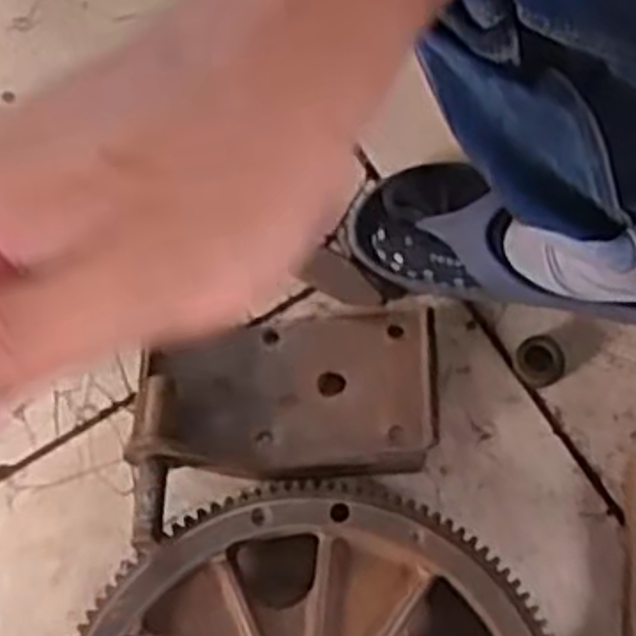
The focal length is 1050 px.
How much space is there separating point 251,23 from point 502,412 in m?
0.538

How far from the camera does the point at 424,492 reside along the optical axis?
70.4 cm

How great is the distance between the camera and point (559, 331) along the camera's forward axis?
0.745 meters

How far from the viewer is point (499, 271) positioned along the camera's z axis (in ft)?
2.304

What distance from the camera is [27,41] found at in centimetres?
87.0

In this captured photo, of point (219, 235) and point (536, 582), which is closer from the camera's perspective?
point (219, 235)

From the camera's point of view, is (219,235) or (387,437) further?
(387,437)

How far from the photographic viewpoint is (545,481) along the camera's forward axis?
700 millimetres

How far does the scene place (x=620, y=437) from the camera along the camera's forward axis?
0.701 metres

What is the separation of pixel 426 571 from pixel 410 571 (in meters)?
0.012

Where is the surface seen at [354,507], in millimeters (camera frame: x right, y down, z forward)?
(23, 119, 666)

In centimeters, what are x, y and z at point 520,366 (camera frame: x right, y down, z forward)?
(14.0, 3.3, 71.8)

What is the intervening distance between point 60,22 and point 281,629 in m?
0.522

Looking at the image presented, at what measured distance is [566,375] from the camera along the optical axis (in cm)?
72.1

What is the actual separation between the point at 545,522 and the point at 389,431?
118 mm

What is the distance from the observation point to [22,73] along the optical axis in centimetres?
86.1

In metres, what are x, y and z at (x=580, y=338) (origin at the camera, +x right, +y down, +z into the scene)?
(0.187, 0.014, 0.738)

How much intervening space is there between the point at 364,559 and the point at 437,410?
0.370 feet

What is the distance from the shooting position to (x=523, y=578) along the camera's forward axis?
683 mm

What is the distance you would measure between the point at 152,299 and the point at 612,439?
1.853 feet
